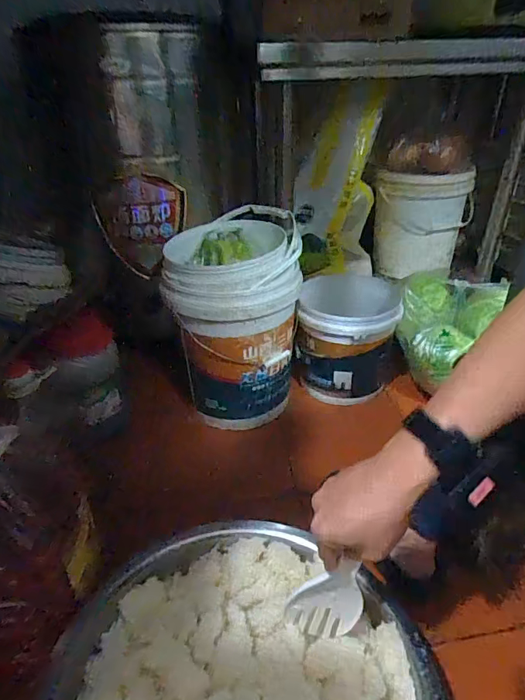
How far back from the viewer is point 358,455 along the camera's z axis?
3.777 ft

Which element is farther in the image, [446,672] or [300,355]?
[300,355]

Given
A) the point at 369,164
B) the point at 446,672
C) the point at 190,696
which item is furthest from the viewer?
the point at 369,164

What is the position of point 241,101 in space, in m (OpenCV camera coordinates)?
(-0.050, -0.589, 1.067)

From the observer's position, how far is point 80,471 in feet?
3.15

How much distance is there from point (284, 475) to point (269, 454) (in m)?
0.06

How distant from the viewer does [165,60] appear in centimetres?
93.4

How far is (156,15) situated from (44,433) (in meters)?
0.87

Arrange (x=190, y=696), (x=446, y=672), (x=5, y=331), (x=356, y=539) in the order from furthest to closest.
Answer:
(x=5, y=331) > (x=446, y=672) > (x=190, y=696) > (x=356, y=539)

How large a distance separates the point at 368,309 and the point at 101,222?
2.360 feet

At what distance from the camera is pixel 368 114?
45.90 inches

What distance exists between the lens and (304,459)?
44.82 inches

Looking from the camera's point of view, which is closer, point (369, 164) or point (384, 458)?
point (384, 458)

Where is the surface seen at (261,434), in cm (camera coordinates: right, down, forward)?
(-0.3, 21.2, 114.0)

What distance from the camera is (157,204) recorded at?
104.3 cm

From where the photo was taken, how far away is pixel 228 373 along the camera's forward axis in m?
1.00

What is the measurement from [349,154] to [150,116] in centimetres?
56.2

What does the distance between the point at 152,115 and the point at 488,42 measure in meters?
0.79

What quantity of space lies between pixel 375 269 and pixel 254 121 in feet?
1.88

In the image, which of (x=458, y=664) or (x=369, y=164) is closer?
(x=458, y=664)

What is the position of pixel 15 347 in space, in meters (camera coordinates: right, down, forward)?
(-0.513, -0.006, 0.938)

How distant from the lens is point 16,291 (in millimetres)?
1062

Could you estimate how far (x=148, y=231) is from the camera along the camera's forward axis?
108.9cm
